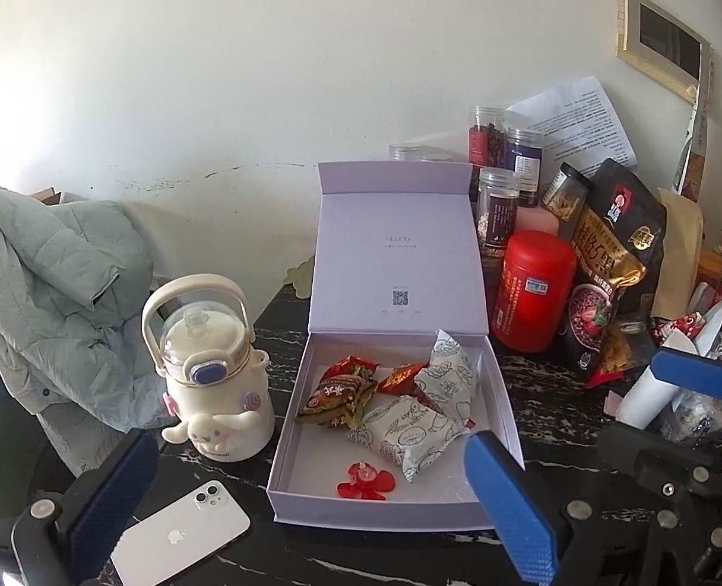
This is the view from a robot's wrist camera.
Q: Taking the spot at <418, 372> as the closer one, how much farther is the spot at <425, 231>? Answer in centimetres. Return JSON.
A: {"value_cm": 14.2}
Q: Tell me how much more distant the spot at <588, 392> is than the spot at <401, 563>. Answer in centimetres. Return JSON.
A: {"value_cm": 16.4}
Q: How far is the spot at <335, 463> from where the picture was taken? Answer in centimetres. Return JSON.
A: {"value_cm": 34.4}
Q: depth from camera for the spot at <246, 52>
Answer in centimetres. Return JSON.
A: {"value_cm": 56.9}
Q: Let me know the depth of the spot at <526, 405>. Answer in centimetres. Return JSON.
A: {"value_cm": 41.1}
